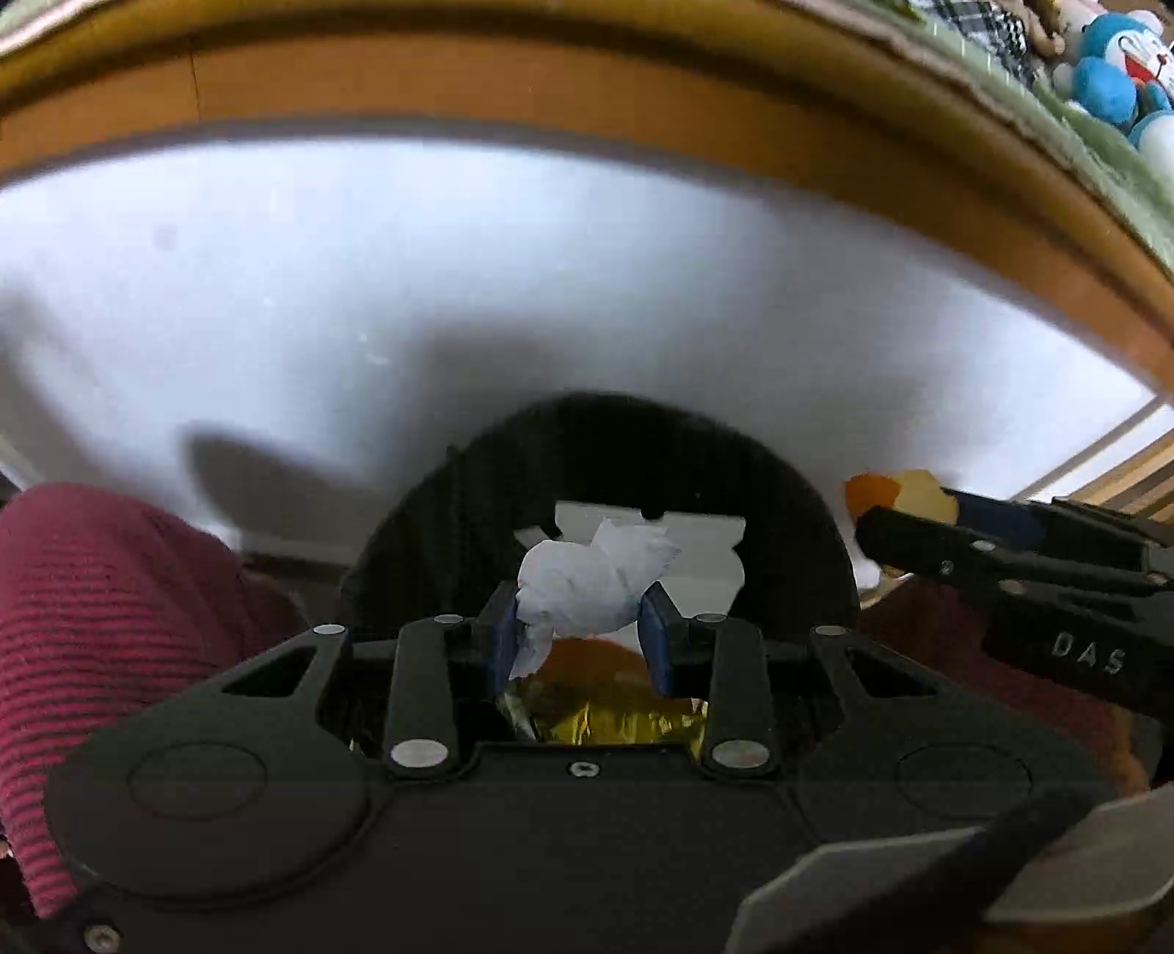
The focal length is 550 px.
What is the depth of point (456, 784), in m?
0.054
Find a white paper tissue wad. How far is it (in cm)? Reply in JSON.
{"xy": [572, 588], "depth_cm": 14.0}
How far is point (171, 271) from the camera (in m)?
0.225
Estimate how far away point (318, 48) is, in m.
0.123
